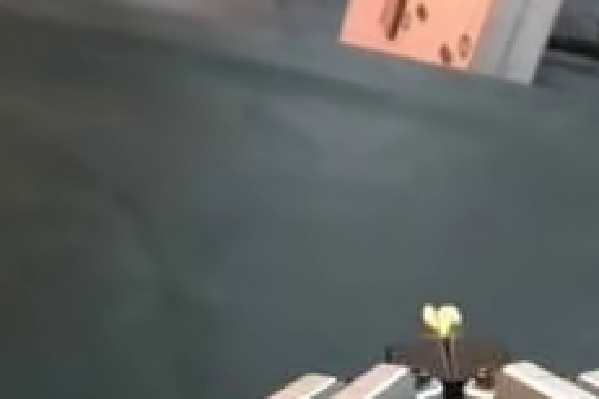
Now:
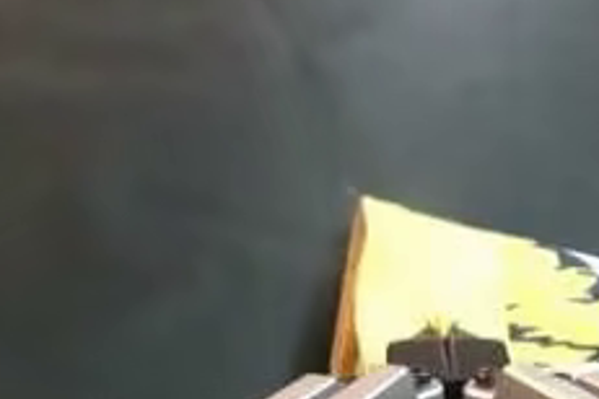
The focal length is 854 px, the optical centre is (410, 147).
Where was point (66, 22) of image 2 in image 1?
out of view
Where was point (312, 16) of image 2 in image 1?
[184, 222]
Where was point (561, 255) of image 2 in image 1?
out of view
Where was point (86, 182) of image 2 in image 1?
out of view
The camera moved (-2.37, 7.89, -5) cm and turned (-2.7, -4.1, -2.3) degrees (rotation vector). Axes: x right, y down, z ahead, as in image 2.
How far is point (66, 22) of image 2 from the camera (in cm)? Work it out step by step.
Match in image 1: out of view, so can't triangulate
Depth: about 37.3 cm
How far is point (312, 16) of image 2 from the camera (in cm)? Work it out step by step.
Match in image 1: (184, 222)
Lens distortion: small
Corrected for the turn = (184, 222) rotated by (2.7, 4.1, 2.3) degrees = (247, 173)
Disparity in y = 173 - 16 = 157 px
Pixels from centre = 173 - 147 = 26 px
Depth = (focal length * move down - pixels from centre * move ahead) / disparity = (854 * 7.89 - 26 * (-5)) / 157 = (6738.06 - (-130)) / 157 = 6868.06 / 157 = 43.7 cm
